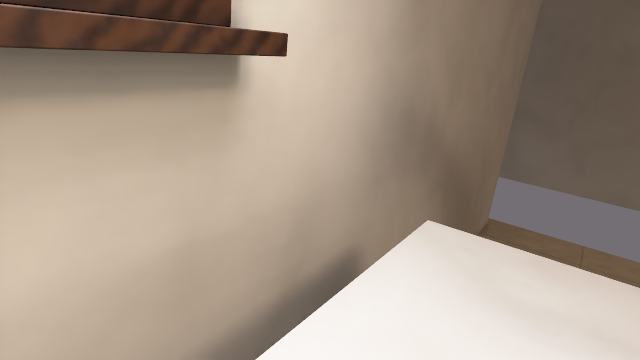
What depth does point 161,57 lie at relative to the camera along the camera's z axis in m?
0.51

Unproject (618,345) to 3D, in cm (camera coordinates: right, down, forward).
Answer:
(41.0, 22.7, 57.7)

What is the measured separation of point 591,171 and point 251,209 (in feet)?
12.35

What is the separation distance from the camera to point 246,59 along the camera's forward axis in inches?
24.77

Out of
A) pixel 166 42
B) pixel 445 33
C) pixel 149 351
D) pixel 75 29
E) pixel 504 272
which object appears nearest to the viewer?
pixel 75 29

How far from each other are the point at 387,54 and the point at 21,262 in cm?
83.3

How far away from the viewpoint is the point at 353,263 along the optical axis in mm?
1163

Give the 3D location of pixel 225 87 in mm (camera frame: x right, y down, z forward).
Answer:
(-137, -134, 609)

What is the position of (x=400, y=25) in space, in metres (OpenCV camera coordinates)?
(0.196, -0.376, 1.023)

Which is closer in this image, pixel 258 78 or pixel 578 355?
pixel 578 355

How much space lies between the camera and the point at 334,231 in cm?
101.6

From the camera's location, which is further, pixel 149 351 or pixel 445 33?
pixel 445 33

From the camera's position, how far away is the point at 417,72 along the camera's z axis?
3.896 ft

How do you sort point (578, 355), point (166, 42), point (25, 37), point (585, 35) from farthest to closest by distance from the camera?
1. point (585, 35)
2. point (578, 355)
3. point (166, 42)
4. point (25, 37)

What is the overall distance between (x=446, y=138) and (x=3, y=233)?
56.19 inches

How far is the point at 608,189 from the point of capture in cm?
355.5

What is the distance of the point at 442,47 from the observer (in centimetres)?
130.1

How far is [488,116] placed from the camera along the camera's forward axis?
2082 mm

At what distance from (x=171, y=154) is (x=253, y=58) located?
0.644 ft

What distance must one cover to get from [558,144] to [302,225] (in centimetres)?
354.6

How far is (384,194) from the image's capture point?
1220 mm

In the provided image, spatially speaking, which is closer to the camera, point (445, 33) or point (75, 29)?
point (75, 29)

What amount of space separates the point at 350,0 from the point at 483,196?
2000 millimetres
